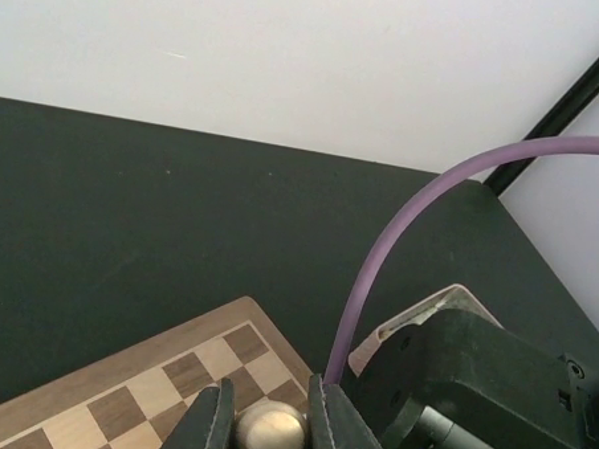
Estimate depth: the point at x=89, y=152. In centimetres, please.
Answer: 54.0 centimetres.
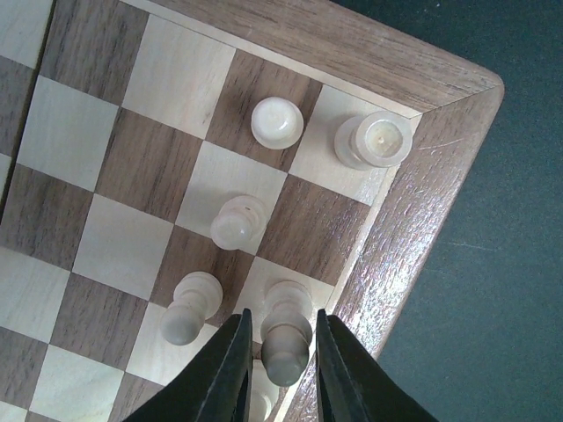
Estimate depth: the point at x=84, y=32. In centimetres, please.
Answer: 10.8 centimetres.
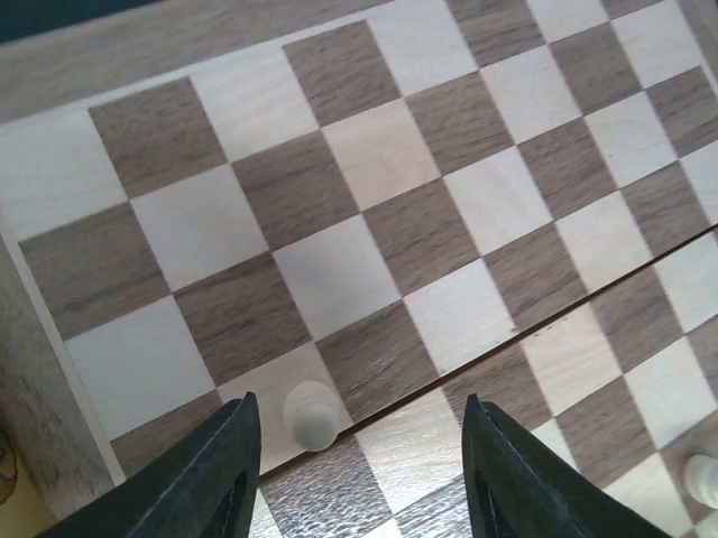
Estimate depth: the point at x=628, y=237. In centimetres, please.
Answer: 15.7 centimetres.
